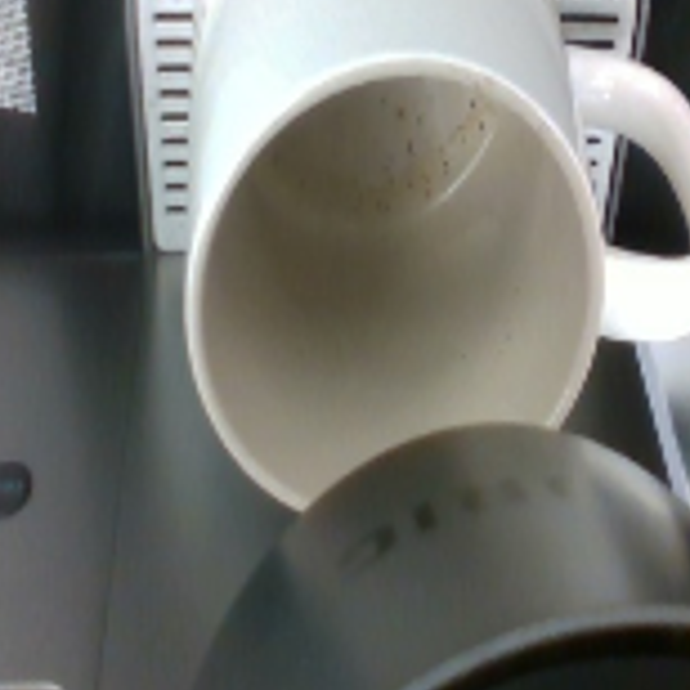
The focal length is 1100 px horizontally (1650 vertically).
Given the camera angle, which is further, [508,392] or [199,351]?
[508,392]

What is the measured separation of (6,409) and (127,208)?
0.220ft

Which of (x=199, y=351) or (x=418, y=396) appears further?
(x=418, y=396)

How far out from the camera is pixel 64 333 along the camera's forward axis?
332 millimetres

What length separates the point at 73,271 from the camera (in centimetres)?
34.9

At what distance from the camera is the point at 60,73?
0.34m

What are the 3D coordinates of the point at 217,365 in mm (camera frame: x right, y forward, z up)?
(-30, 262, -3)

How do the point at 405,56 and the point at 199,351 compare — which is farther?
the point at 199,351

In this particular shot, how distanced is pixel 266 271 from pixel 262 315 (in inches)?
0.57

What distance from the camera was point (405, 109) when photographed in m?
0.32

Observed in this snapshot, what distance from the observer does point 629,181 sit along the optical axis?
0.35 metres

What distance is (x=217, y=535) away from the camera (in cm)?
28.8

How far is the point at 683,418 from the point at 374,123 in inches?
5.02

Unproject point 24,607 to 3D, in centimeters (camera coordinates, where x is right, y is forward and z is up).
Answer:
(-7.9, 27.6, -4.3)

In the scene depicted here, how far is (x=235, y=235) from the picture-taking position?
11.44 inches

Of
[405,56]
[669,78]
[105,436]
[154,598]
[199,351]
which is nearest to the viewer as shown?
[405,56]

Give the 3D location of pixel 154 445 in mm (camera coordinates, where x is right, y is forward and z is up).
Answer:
(-53, 306, -19)

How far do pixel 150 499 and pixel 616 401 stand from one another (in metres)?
0.14

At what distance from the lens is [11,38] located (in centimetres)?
34.0

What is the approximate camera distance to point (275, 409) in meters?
0.28

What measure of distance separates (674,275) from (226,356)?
4.25 inches

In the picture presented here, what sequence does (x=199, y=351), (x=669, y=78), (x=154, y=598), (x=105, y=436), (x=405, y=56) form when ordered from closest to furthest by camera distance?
(x=405, y=56) → (x=199, y=351) → (x=154, y=598) → (x=105, y=436) → (x=669, y=78)

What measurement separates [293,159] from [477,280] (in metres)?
0.06
